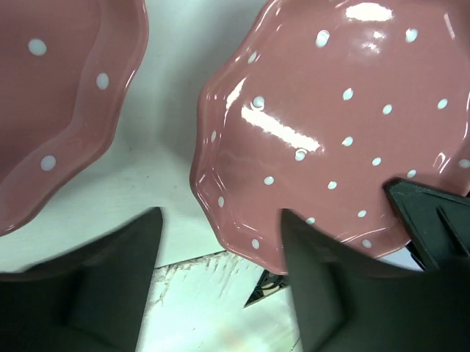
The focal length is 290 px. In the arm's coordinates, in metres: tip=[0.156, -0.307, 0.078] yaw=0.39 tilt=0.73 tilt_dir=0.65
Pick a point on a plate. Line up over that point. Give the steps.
Plate: at (341, 97)
Where the gripper would land: (195, 190)
Error right in the picture ≈ 0.085 m
Error up in the picture ≈ 0.041 m
Picture right, in the arm's axes = (cos(yaw), sin(yaw)) = (cos(0.39), sin(0.39)) = (0.925, 0.380)
Picture up, in the arm's axes = (-sin(yaw), cos(yaw)) = (-0.380, 0.925)
Move = error right × picture right + error up × picture up = 0.085 × (0.925, 0.380) + 0.041 × (-0.380, 0.925) = (0.063, 0.070) m
Target = tip + move = (0.156, -0.307) + (0.063, 0.070) = (0.219, -0.237) m
Length of the move = √(0.063² + 0.070²) = 0.094 m
Lined up to begin with (within 0.02 m)? 0.094 ≥ 0.02, so no
